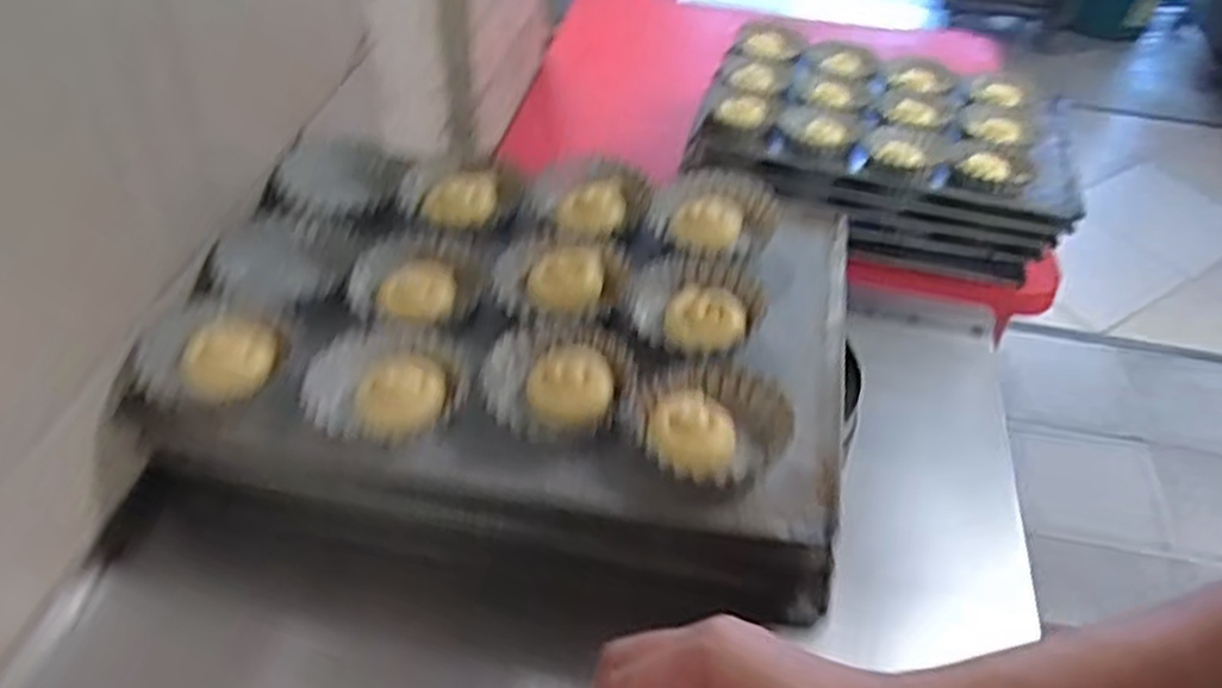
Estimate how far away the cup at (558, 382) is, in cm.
61.2
